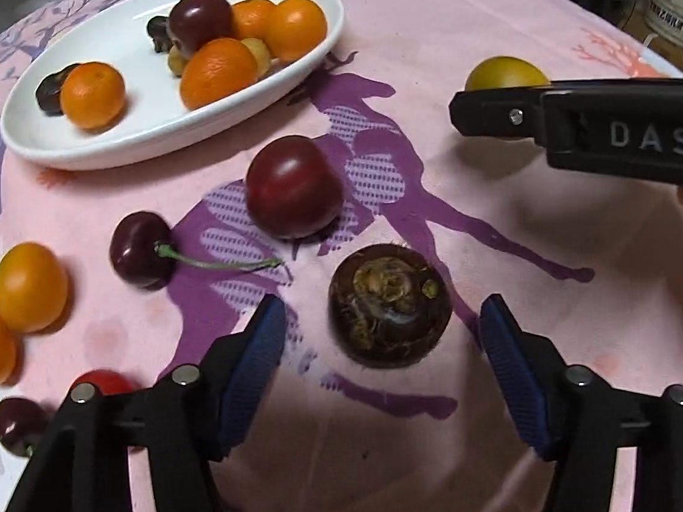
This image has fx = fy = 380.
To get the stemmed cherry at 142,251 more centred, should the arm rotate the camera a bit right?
No
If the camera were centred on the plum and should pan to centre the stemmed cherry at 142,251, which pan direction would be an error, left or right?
Right
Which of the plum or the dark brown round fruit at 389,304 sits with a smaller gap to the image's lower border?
The dark brown round fruit
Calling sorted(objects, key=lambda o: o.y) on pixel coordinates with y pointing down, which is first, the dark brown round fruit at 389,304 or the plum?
The plum
